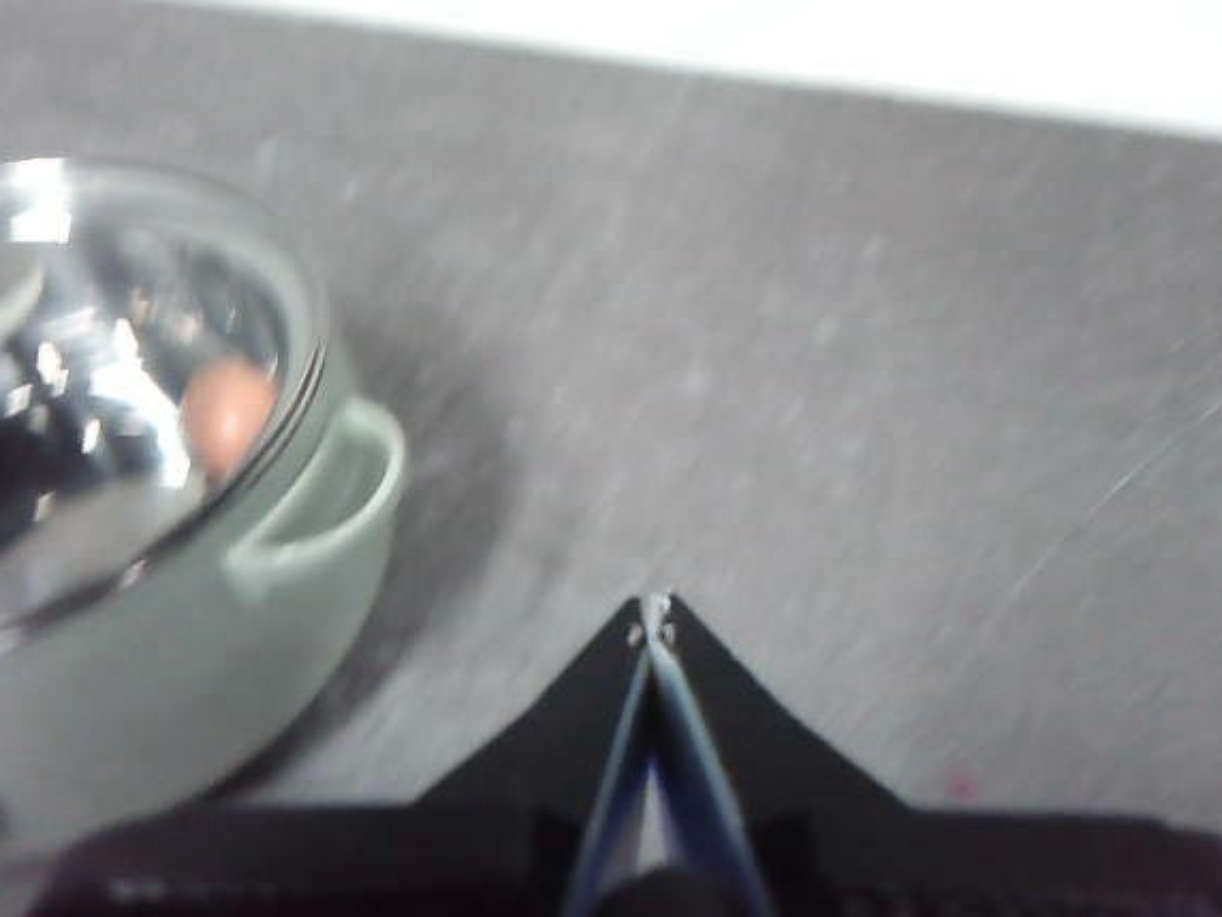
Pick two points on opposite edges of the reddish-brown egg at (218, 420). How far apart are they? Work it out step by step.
Actual size ≈ 4.6 cm
Edges: (198, 461), (247, 363)
Apparent size = √((247 − 198)² + (461 − 363)²) = 110 px
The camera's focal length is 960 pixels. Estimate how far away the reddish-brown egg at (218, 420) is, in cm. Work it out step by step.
Depth = focal length × actual size ÷ apparent size = 960 × 4.6 ÷ 110 = 40.1 cm
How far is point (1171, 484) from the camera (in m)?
0.48
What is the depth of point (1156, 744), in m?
0.39
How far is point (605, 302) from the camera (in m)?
0.57
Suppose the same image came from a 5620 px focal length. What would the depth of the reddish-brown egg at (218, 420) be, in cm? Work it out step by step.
Depth = focal length × actual size ÷ apparent size = 5620 × 4.6 ÷ 110 = 235.0 cm
